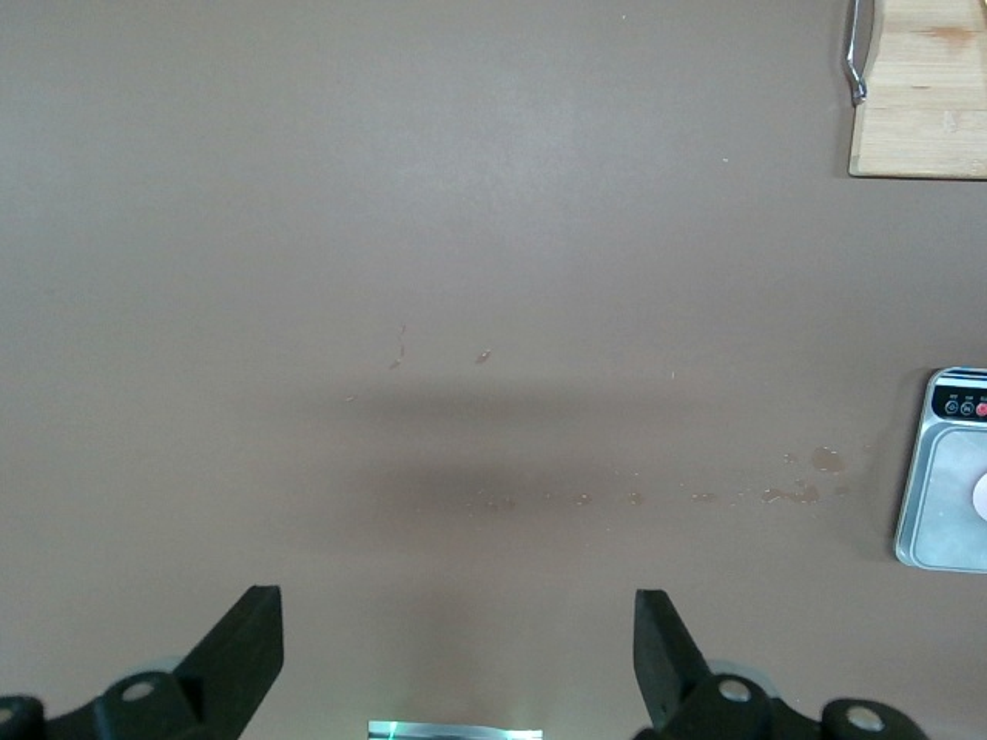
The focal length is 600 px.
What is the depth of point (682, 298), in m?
0.57
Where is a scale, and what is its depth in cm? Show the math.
Position in the image: (944, 507)
Edge pixels: (941, 370), (941, 569)
Size in pixels = 569 − 370 = 199 px
Actual size ≈ 19.7 cm
Distance from the camera = focal length × actual size / size in pixels = 600 × 19.7 / 199 = 59.4 cm
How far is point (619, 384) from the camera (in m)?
0.58
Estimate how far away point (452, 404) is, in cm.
59.3
